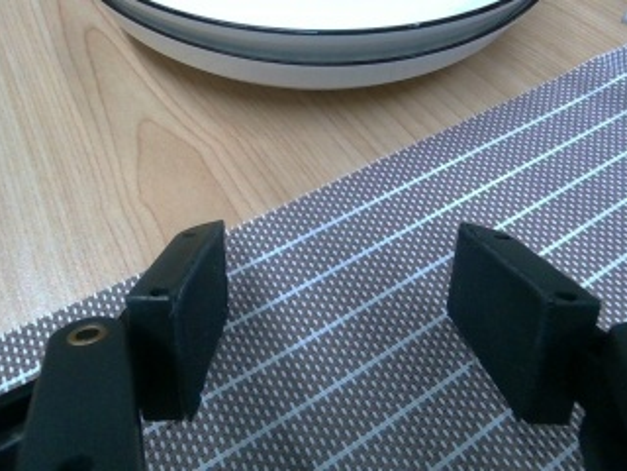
<question>how far is it the surface at x=151, y=148 to the surface at x=243, y=216
[meters] No need to be exact. Just the number.</question>
<answer>0.04</answer>
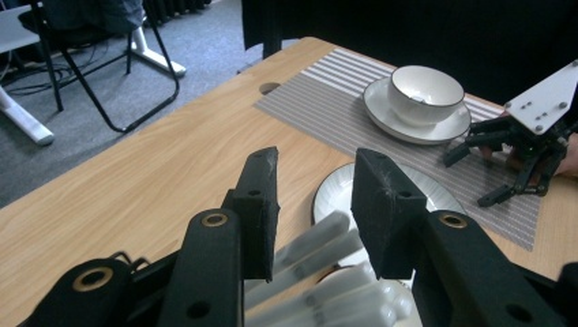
<question>how far is it the surface at x=47, y=101 to the surface at x=222, y=166
[meters] No need to be exact. Just the number.</question>
<answer>1.59</answer>
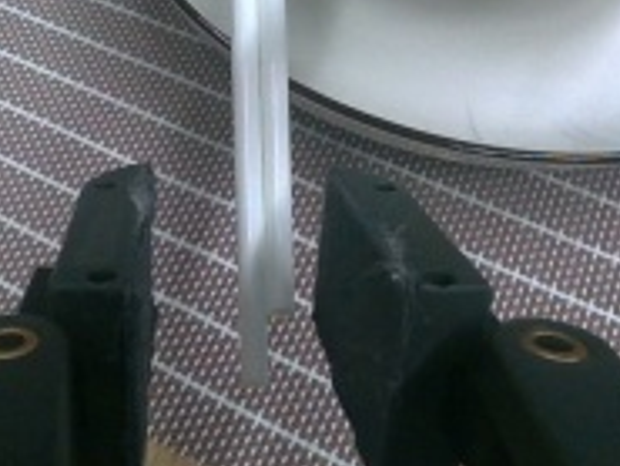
<question>how far is it the surface at x=85, y=346 to the surface at x=578, y=377
[meters] No need to be exact. Just the number.</question>
<answer>0.05</answer>
